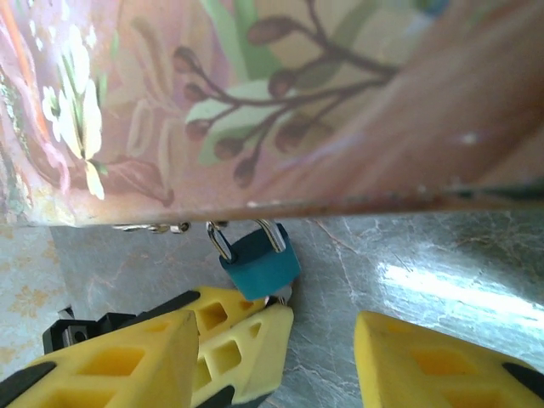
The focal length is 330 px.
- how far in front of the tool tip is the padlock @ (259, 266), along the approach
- Roughly 1.0 inches.
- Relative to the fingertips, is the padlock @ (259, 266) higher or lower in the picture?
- Higher.
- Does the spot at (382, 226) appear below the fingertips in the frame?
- No.
